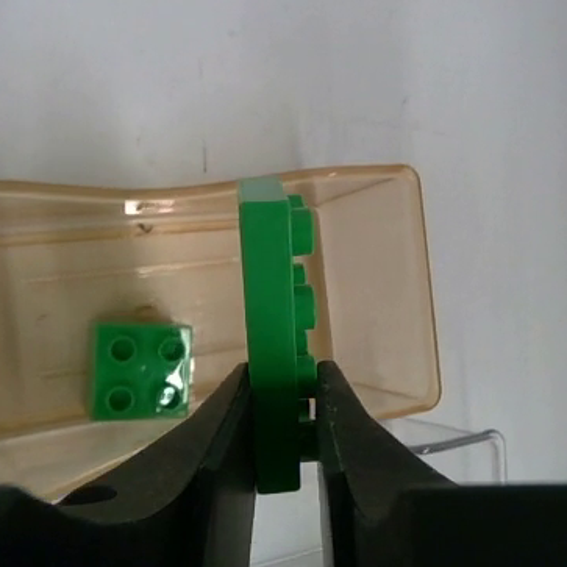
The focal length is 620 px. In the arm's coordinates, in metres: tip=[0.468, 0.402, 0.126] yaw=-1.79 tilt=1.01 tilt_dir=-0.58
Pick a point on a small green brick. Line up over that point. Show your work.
Small green brick: at (142, 360)
Going straight down, the gripper lands at: (192, 362)
Offset right in the image ≈ -0.017 m
Offset up in the image ≈ 0.001 m
Image right, in the arm's axes = (cos(yaw), sin(yaw)) = (cos(-1.79), sin(-1.79)) = (-0.217, -0.976)
Image up, in the arm's axes = (-sin(yaw), cos(yaw)) = (0.976, -0.217)
Move = offset right × image right + offset up × image up = -0.017 × (-0.217, -0.976) + 0.001 × (0.976, -0.217) = (0.005, 0.016) m
Target = tip + move = (0.468, 0.402) + (0.005, 0.016) = (0.473, 0.418) m
Length of the move = √(0.005² + 0.016²) = 0.017 m
Lined up to begin with (within 0.02 m)? 0.017 < 0.02, so yes
